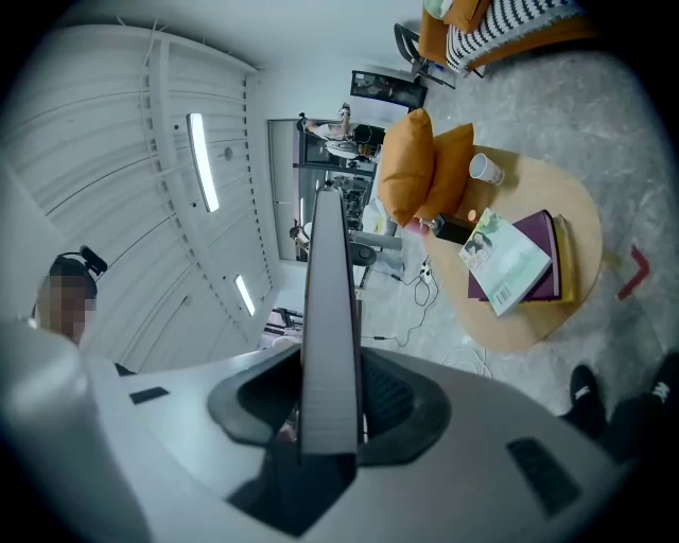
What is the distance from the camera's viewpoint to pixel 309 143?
270.4 cm

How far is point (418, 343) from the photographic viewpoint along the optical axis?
1.36m

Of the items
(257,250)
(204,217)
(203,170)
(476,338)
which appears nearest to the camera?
(476,338)

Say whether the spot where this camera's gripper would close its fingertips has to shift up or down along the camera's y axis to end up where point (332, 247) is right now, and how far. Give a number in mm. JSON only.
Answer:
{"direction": "up", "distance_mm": 72}

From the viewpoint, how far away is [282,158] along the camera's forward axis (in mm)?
2851

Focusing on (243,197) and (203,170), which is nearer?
(203,170)

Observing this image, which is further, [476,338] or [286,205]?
[286,205]

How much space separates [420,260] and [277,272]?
4.25 meters

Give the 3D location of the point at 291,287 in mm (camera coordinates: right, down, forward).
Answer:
(-1317, 442, 5105)

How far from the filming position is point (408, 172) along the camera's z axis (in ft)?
1.45

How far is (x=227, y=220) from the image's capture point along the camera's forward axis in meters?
2.56

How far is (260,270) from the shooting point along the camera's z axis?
4.25 metres

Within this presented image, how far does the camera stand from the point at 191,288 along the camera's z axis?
1.96 meters

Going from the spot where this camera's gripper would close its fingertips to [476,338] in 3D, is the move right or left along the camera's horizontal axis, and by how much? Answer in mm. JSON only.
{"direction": "right", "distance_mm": 416}

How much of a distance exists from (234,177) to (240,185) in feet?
0.71

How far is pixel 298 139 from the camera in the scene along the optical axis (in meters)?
2.60

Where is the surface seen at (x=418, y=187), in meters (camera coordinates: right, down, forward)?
(0.290, -0.292, 0.462)

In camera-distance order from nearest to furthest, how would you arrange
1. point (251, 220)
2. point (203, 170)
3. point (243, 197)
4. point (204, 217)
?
point (203, 170) → point (204, 217) → point (243, 197) → point (251, 220)

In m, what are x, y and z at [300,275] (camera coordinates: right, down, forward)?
(-0.961, 0.028, 4.896)

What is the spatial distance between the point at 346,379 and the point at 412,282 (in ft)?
6.24

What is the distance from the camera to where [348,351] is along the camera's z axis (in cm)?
8.4

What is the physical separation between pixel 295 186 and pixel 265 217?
1062mm

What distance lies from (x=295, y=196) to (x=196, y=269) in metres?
2.57

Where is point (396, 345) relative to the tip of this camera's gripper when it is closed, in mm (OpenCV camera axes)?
(799, 821, 1701)

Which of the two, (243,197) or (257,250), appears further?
(257,250)

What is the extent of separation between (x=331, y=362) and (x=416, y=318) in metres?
1.71

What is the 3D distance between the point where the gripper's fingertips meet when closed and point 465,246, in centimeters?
45.8
